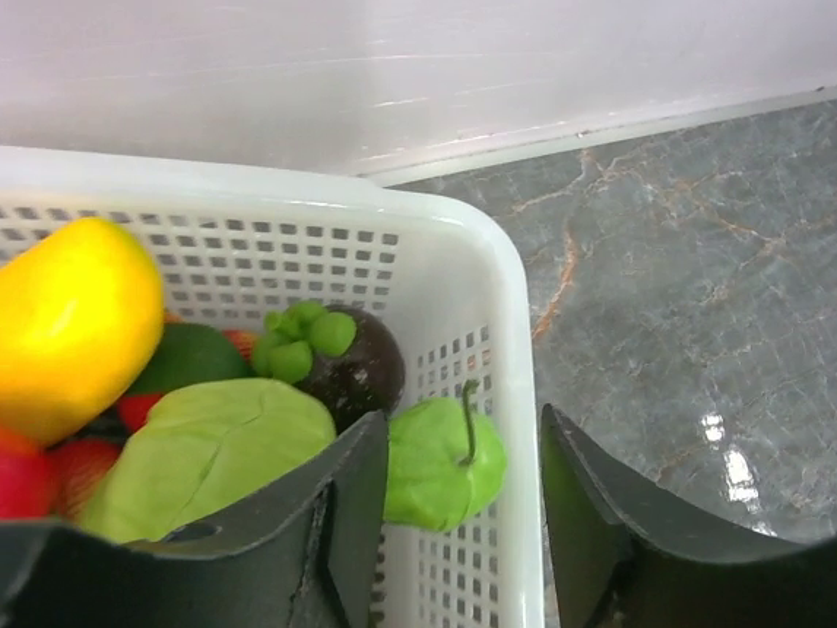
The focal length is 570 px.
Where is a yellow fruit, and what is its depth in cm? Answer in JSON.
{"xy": [67, 329], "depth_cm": 20.0}
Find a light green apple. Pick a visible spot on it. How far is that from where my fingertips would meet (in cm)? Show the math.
Where the fingertips would meet: pixel (463, 424), depth ≈ 14.9 cm
Light green apple: pixel (440, 465), depth ≈ 18.1 cm
Forward = object depth - fingertip depth = 18.1 - 14.9 = 3.2 cm
Right of the fingertips ≈ -0.8 cm
Down from the fingertips ≈ 1.7 cm
Total distance = √(forward² + right² + down²) = √(3.2² + (-0.8)² + 1.7²) = 3.7 cm
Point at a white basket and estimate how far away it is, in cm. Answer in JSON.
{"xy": [498, 314], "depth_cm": 23.3}
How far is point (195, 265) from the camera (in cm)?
24.8
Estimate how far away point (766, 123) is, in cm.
42.6
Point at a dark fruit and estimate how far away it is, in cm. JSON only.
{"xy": [352, 365], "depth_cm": 24.9}
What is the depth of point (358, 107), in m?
0.289
